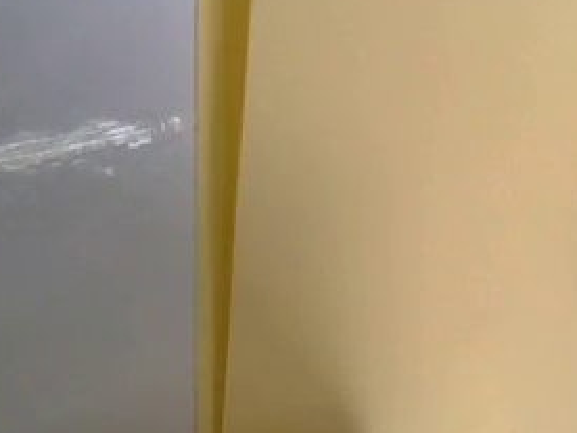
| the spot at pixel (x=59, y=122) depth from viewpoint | 6.9 cm |
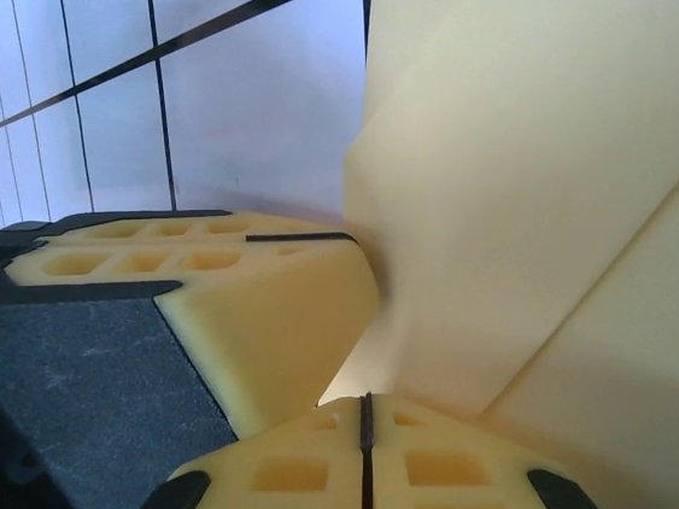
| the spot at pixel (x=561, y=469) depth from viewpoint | 6.3 cm |
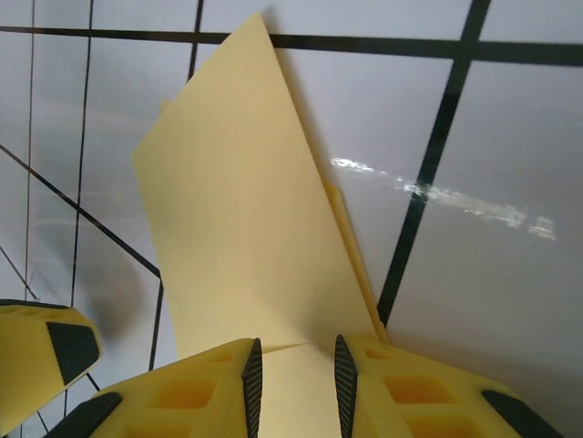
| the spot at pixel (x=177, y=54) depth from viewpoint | 14.4 cm |
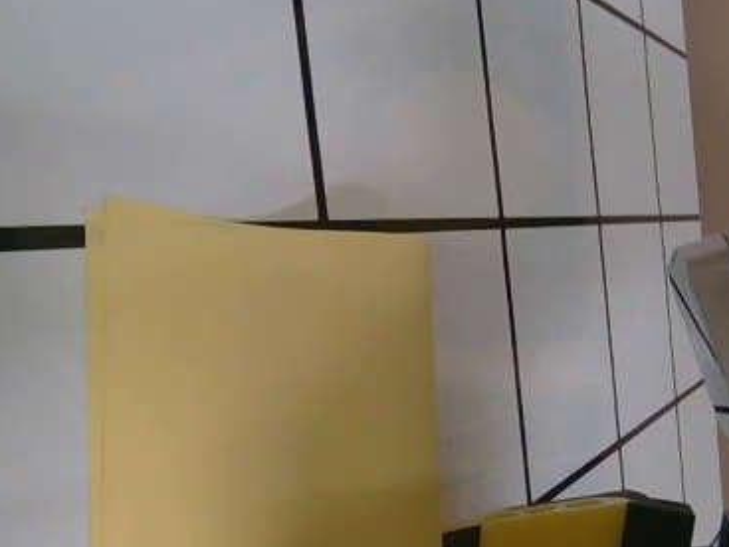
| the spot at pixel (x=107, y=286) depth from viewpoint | 13.7 cm |
